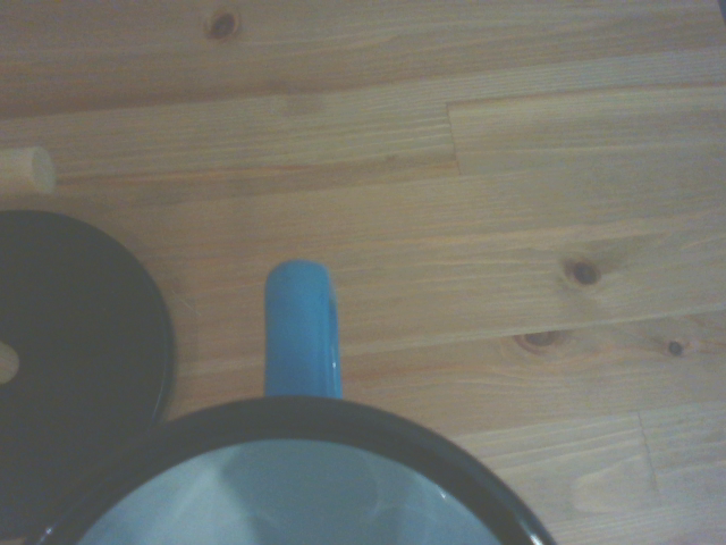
The spot at (368, 207) has a depth from the camera of 375 millimetres.
The z-distance from the camera to the spot at (575, 462) is 342 millimetres.
The z-distance from the camera to the spot at (425, 265) is 368 millimetres.
